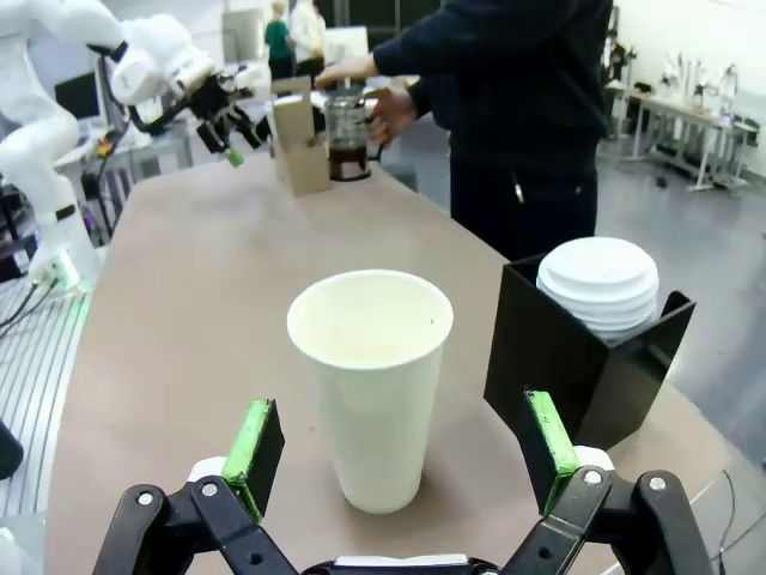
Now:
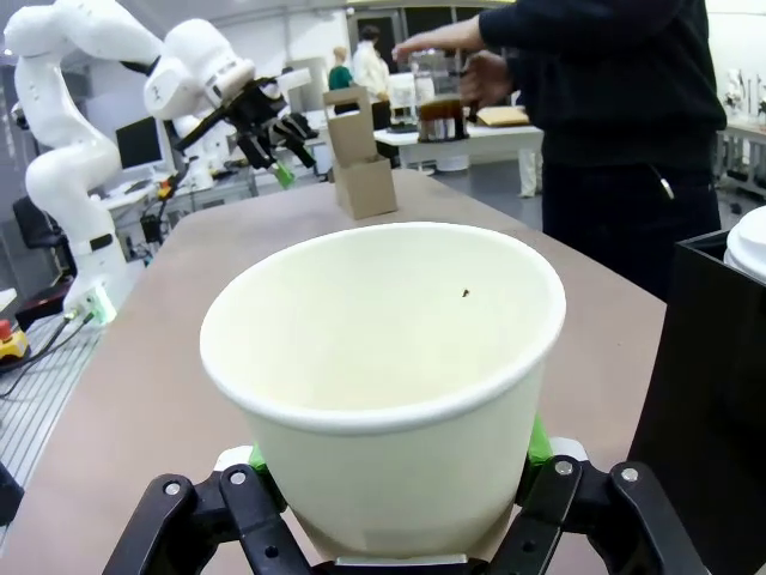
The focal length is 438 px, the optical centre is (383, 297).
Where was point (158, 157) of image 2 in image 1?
[96, 112]
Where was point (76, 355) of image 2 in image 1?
[44, 318]
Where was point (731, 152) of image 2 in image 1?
[664, 127]
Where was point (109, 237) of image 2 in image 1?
[72, 208]
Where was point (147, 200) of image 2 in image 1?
[86, 158]
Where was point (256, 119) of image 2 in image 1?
[213, 108]
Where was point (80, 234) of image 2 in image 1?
[47, 205]
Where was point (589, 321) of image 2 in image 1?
[475, 296]
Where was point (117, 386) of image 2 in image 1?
[116, 346]
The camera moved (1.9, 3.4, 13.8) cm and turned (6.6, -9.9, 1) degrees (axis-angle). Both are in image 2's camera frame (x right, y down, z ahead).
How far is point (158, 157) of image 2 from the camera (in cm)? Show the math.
Same point in image 1: (96, 112)
Lens distortion: too large to triangulate
Depth by eye ~ 273.8 cm
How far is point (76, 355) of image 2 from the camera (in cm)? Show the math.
Same point in image 1: (44, 318)
Lens distortion: too large to triangulate
Depth by eye ~ 72.8 cm
